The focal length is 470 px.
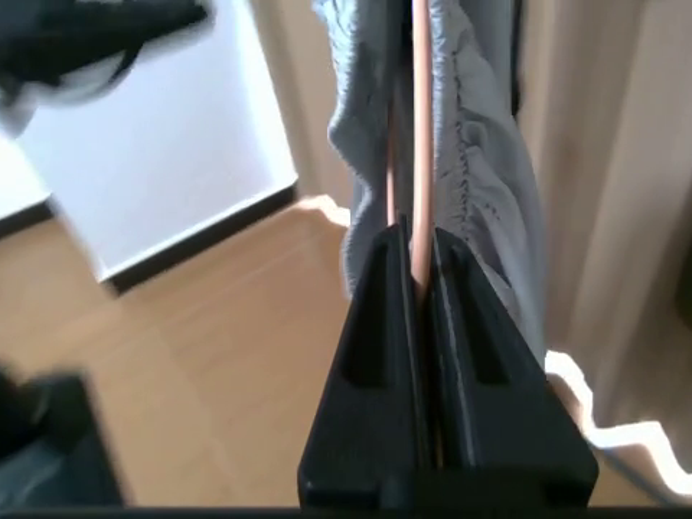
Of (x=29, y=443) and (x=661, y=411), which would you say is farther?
(x=661, y=411)

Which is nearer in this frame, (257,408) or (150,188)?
(257,408)

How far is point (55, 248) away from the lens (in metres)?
2.182

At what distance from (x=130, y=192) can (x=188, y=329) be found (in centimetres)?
53.6

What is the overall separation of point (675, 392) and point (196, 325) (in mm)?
1409

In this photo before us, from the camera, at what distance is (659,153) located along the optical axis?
24.12 inches

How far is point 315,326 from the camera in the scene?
155.1 cm

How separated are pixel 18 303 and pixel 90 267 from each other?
0.931ft

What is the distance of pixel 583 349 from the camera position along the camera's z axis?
111.9cm

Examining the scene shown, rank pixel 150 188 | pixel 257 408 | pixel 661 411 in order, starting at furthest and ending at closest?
pixel 150 188
pixel 257 408
pixel 661 411

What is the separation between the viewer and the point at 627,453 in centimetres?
101.5

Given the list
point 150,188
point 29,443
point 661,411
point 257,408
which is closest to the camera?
point 29,443

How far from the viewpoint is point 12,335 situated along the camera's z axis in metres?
1.803

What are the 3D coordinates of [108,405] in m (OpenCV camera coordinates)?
(-0.715, 0.445, 1.467)

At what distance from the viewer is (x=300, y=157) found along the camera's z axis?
185.1 centimetres

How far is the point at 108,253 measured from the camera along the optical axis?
1807 mm

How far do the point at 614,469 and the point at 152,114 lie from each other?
1703 mm

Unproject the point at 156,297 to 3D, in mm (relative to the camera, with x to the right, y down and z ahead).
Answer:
(-706, 145, 1813)

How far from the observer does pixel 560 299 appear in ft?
3.645

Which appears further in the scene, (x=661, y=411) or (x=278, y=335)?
(x=278, y=335)

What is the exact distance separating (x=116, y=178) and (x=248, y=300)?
62.2 centimetres

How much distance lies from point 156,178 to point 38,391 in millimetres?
1359

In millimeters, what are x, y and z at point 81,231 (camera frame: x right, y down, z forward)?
(-923, -98, 1710)
